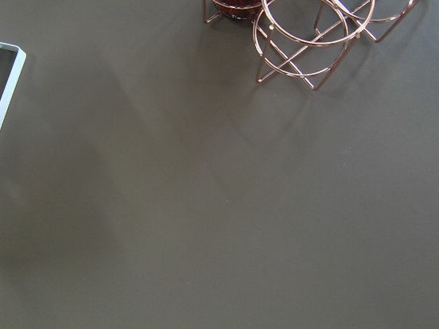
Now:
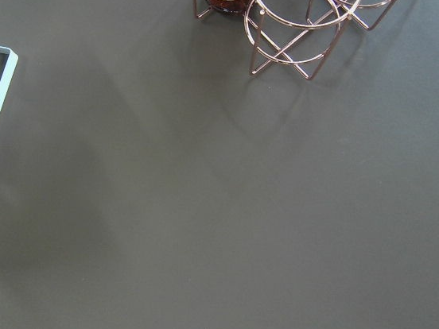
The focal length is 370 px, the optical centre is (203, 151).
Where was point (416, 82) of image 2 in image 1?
[420, 96]
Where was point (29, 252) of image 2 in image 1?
[33, 250]
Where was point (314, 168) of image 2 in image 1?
[315, 178]
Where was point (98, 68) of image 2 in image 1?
[105, 70]
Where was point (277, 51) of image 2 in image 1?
[284, 60]
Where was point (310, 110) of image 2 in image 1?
[314, 121]
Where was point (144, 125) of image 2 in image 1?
[149, 128]
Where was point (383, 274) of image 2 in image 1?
[378, 286]
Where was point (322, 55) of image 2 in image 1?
[328, 68]
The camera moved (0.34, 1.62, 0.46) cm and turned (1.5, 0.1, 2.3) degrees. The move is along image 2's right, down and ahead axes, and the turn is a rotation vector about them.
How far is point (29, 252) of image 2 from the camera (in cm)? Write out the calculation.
Match in image 1: (33, 250)
Lens distortion: small
With the camera's turn undone = (33, 250) rotated by (-1.5, -0.1, -2.3) degrees = (35, 267)
Disparity in y = 267 - 252 = 15 px
Pixels from centre = 267 - 151 = 116 px
Depth = (focal length · move down - pixels from centre · move ahead) / disparity = (370 · 1.62 - 116 · 0.46) / 15 = (599.4 - 53.36) / 15 = 546.04 / 15 = 36.4 cm
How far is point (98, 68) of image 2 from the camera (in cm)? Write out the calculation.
Match in image 1: (105, 70)
Lens distortion: small
With the camera's turn undone = (105, 70) rotated by (-1.5, -0.1, -2.3) degrees = (102, 84)
Disparity in y = 84 - 68 = 16 px
Pixels from centre = 84 - 151 = -67 px
Depth = (focal length · move down - pixels from centre · move ahead) / disparity = (370 · 1.62 - (-67) · 0.46) / 16 = (599.4 - (-30.82)) / 16 = 630.22 / 16 = 39.4 cm
